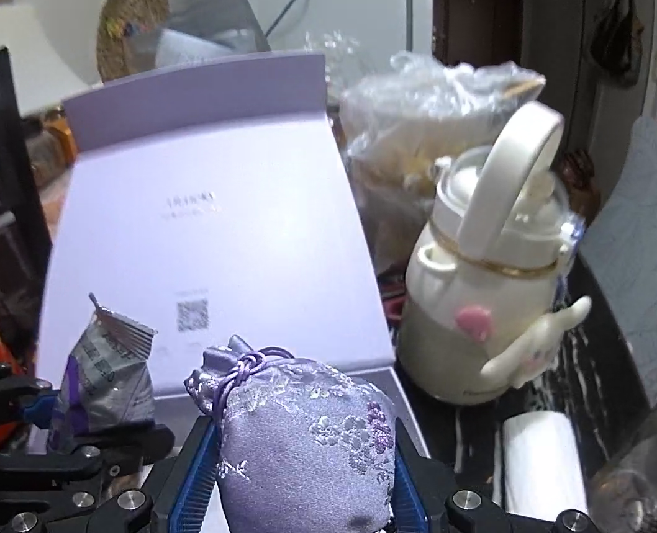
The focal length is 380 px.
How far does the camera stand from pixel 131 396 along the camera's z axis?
0.121 m

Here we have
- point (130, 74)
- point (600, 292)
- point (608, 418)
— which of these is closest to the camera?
point (608, 418)

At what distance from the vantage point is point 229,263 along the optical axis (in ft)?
0.758

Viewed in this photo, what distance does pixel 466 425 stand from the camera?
0.775ft

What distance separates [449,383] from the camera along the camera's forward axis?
8.91 inches

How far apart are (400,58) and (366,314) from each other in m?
0.258

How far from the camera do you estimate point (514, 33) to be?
2732 millimetres

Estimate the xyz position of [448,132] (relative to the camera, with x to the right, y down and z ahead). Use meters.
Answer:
(0.092, -0.105, 0.273)

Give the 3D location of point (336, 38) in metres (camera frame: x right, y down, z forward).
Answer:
(0.019, -0.350, 0.510)

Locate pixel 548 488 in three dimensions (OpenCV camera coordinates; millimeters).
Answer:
(132, 121, 168)

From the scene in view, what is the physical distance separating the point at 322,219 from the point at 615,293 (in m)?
0.600

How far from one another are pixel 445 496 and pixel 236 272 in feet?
0.601

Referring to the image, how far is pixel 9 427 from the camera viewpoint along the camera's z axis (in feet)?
0.668

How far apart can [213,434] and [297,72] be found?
283 mm

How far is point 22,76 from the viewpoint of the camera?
0.334 meters

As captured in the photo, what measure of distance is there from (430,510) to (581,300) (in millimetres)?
198

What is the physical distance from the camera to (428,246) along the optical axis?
20.9cm

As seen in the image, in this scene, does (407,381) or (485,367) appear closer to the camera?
(485,367)

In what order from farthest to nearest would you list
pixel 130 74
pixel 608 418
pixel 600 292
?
1. pixel 130 74
2. pixel 600 292
3. pixel 608 418

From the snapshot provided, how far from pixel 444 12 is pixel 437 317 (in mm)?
3641

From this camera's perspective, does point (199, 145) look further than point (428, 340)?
Yes

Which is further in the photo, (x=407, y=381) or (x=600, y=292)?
(x=600, y=292)

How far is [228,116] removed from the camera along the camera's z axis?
29.8 cm
